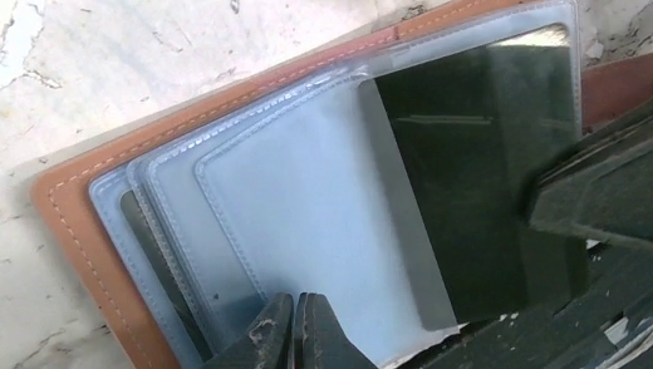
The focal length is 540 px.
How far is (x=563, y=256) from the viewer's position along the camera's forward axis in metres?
0.161

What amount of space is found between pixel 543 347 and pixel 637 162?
12.6 cm

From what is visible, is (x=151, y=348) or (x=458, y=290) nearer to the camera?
(x=151, y=348)

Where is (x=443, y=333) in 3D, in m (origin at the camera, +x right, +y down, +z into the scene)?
(0.037, 0.047, 0.169)

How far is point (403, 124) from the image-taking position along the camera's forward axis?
14.6cm

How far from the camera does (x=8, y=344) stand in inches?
4.97

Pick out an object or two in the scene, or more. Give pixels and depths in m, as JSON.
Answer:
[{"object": "card holder", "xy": [89, 255], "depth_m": 0.126}, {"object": "dark credit card", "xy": [466, 167], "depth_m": 0.151}]

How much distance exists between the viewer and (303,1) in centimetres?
14.4

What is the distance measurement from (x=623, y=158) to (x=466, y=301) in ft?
0.195

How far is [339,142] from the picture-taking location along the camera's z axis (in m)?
0.142

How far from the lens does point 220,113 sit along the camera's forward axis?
5.36 inches

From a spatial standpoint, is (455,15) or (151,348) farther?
(455,15)

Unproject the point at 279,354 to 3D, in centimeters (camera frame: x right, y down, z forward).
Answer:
(-0.9, 3.3, 10.4)

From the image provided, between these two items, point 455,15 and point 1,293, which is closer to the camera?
point 1,293

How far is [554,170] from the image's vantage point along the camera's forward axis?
0.493ft

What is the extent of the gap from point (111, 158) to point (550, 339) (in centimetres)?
20.3

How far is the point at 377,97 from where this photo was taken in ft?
0.469
